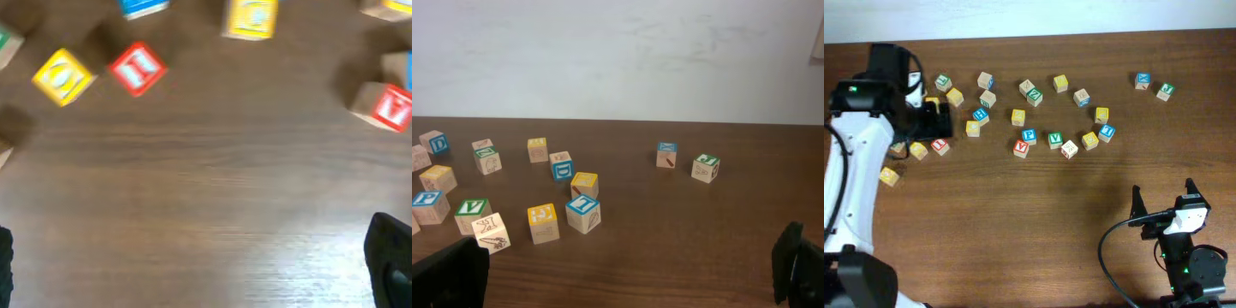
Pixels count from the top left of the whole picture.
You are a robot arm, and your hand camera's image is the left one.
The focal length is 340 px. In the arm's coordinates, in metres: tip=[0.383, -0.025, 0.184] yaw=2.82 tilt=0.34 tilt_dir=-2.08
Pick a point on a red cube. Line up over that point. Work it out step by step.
Red cube: at (138, 68)
Where the gripper would land: (161, 132)
Gap right in the picture ~ -0.017 m
Gap up in the picture ~ 0.052 m
Picture right, in the arm's axes = (cos(yaw), sin(yaw)) = (cos(2.82), sin(2.82)) = (-0.949, 0.316)
Picture up, in the arm's axes = (-sin(yaw), cos(yaw)) = (-0.316, -0.949)
Move = gap right * picture right + gap up * picture up = -0.017 * (-0.949, 0.316) + 0.052 * (-0.316, -0.949) = (0.000, -0.055) m
New position = tip + move = (0.383, -0.025) + (0.000, -0.055) = (0.383, -0.080) m
Distance to move = sqrt(0.000**2 + (-0.055)**2) = 0.055 m
Already lined up (within 0.02 m)? 0.055 >= 0.02, so no
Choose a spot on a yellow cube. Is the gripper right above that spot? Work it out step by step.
Yellow cube: at (62, 75)
Where the gripper would land: (161, 132)
Gap right in the picture ~ -0.071 m
Gap up in the picture ~ 0.047 m
Picture right, in the arm's axes = (cos(yaw), sin(yaw)) = (cos(2.82), sin(2.82)) = (-0.949, 0.316)
Picture up, in the arm's axes = (-sin(yaw), cos(yaw)) = (-0.316, -0.949)
Move = gap right * picture right + gap up * picture up = -0.071 * (-0.949, 0.316) + 0.047 * (-0.316, -0.949) = (0.053, -0.067) m
New position = tip + move = (0.383, -0.025) + (0.053, -0.067) = (0.436, -0.092) m
Distance to move = sqrt(0.053**2 + (-0.067)**2) = 0.085 m
Lined up (within 0.02 m)? 0.085 >= 0.02, so no
